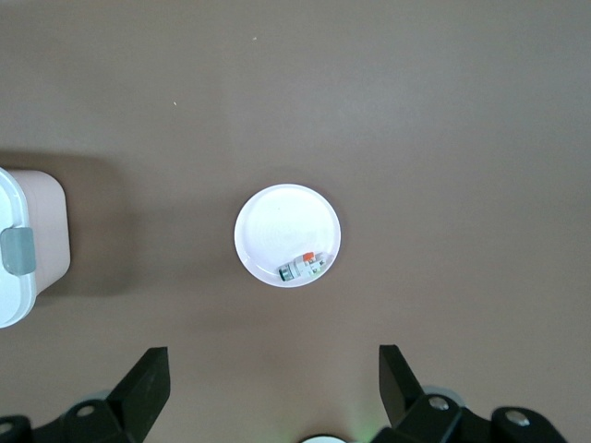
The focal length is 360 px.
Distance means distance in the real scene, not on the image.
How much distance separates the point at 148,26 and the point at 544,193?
72.9 cm

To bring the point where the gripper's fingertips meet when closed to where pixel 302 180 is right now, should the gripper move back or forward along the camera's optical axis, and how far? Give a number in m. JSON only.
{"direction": "forward", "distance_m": 0.456}

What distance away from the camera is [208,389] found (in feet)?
2.29

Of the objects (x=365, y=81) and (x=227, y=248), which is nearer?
(x=365, y=81)

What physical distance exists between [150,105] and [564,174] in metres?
0.72

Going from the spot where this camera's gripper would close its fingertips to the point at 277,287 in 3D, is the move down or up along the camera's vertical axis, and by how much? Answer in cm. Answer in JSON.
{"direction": "down", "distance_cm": 5.9}

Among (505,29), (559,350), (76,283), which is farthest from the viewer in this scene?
(559,350)

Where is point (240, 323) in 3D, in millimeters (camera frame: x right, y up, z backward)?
(-107, -189, -671)

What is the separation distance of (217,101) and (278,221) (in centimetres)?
22.5

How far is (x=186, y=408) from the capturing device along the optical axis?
70.7 centimetres

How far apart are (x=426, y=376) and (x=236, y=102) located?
62.4cm

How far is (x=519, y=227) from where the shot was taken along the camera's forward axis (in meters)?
0.64

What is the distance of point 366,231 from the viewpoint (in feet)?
2.10

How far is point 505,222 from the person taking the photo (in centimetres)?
63.9

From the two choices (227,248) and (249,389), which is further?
(249,389)

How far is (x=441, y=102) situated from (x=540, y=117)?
17.4 centimetres

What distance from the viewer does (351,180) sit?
0.62 meters

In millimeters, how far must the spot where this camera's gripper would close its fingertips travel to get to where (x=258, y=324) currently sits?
529

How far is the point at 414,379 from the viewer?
0.393 feet

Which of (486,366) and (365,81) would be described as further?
(486,366)

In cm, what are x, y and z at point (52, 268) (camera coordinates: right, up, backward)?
(-39.4, -7.2, -56.8)

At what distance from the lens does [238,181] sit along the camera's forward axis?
24.35 inches

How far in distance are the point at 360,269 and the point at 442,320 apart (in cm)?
19.1

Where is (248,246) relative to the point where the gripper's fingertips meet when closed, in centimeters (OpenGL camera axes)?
(-7.5, 1.7, -47.0)

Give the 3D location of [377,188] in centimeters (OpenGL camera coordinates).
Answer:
(13.9, 6.0, -62.4)

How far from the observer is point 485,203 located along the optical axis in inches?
24.87

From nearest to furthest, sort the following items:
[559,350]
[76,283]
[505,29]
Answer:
1. [505,29]
2. [76,283]
3. [559,350]
